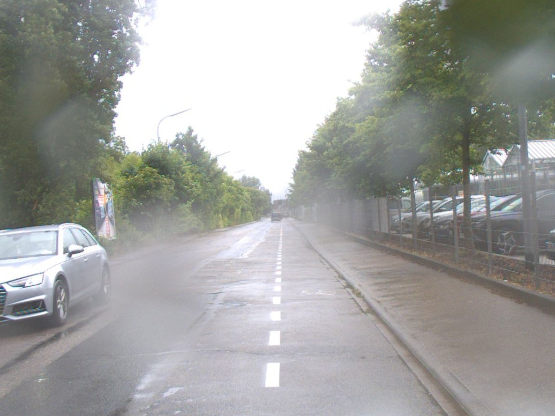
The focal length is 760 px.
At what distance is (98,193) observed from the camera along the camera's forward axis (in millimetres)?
35404

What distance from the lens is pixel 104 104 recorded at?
37.7 metres

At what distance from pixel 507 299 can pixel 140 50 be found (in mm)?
27486

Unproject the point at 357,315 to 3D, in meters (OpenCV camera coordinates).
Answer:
(1.14, 1.45, 10.69)

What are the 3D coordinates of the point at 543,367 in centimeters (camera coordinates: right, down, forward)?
(236, 135, 665)

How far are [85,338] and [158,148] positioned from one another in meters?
45.4

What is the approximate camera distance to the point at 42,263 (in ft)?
37.0

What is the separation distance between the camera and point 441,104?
15487mm

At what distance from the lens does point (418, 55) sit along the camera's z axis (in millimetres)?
15840

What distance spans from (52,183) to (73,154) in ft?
5.11

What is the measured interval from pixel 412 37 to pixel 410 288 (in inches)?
217

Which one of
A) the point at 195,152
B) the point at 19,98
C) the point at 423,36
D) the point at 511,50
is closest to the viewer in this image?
the point at 511,50

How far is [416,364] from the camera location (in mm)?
7349

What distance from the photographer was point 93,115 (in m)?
35.0

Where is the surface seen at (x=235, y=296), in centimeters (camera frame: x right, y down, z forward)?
(-76, 152, 1370)

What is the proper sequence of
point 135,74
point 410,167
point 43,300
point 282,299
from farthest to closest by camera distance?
point 135,74, point 410,167, point 282,299, point 43,300

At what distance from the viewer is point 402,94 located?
18.8 meters

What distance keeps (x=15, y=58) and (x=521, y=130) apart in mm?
24694

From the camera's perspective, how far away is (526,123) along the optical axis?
1526 centimetres

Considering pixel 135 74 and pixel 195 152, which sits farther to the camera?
pixel 195 152

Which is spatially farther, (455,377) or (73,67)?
(73,67)

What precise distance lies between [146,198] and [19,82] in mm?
16620

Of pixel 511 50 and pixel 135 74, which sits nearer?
pixel 511 50
